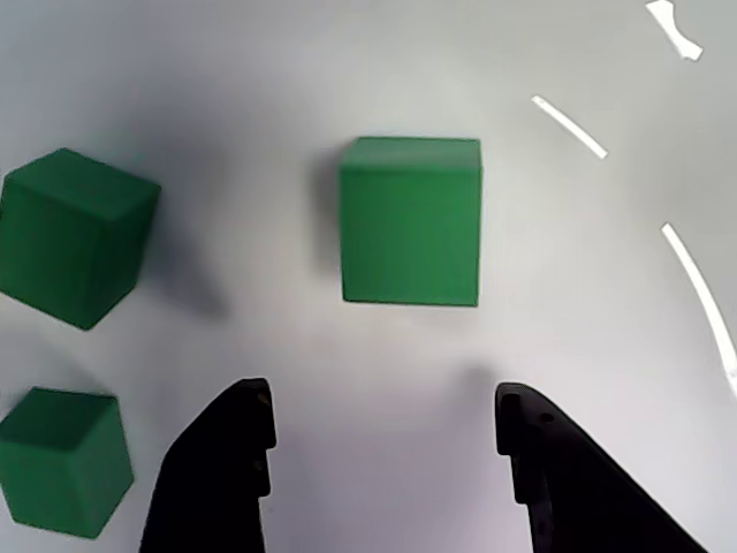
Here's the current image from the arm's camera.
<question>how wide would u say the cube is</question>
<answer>0.020m</answer>
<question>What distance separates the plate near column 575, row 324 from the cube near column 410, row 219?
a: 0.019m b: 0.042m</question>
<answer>b</answer>
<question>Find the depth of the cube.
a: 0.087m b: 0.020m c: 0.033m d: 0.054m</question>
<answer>a</answer>
